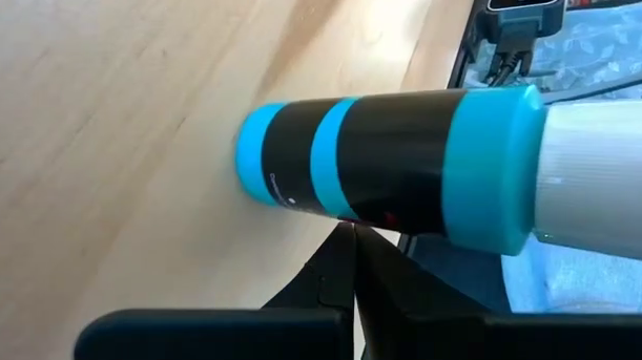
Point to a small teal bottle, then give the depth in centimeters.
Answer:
(390,163), 6.9 centimeters

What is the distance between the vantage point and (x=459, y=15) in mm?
235

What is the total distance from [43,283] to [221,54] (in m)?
0.073

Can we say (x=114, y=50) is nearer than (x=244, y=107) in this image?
Yes

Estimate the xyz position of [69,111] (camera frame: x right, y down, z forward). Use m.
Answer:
(-0.055, -0.015, 0.074)

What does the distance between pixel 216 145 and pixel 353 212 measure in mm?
49

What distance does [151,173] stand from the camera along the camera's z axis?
0.089 metres

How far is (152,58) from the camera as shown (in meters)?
0.086

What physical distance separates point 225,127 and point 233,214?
2.8 centimetres

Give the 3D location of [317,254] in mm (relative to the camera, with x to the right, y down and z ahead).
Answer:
(-1, 17, 79)

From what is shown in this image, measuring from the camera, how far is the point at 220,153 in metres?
0.104

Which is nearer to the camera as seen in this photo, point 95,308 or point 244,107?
point 95,308

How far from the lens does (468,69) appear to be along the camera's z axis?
0.240 m

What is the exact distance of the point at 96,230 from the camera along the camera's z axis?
0.081 metres

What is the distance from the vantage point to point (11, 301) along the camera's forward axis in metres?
0.070

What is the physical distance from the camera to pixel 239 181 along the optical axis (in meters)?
0.111

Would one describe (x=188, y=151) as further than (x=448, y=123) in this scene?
Yes

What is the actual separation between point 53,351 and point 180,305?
0.031 meters
